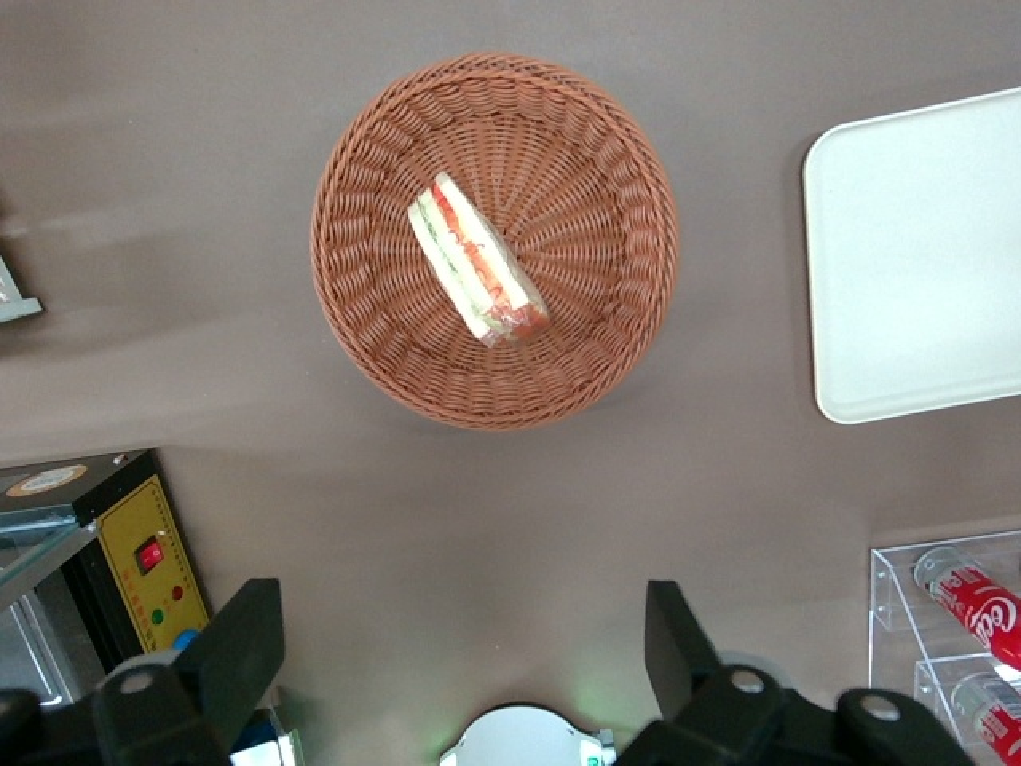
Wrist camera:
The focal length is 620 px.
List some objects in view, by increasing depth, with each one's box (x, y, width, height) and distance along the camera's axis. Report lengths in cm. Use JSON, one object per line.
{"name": "wrapped sandwich", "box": [408, 172, 141, 176], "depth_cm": 45.3}
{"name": "black yellow toaster machine", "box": [0, 450, 209, 255], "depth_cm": 51.3}
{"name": "brown wicker basket", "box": [311, 54, 367, 377], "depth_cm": 51.8}
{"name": "white tray", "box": [804, 88, 217, 335], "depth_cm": 53.0}
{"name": "red cola bottle", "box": [914, 546, 107, 124], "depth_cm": 59.1}
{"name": "clear acrylic rack", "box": [869, 531, 152, 235], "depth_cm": 66.4}

